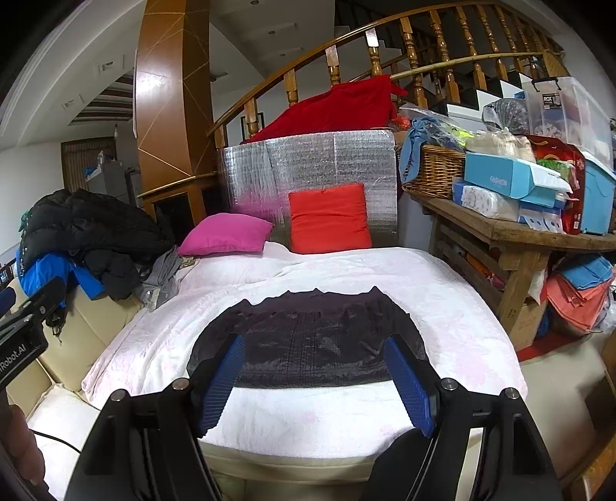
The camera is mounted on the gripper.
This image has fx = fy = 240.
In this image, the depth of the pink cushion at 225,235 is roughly 35.9 inches.
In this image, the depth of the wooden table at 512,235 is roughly 18.3 inches.
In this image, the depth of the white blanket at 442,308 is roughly 23.8 inches.
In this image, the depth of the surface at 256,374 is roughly 17.1 inches.
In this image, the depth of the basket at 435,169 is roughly 29.9 inches.
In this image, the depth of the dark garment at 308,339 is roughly 20.0 inches.
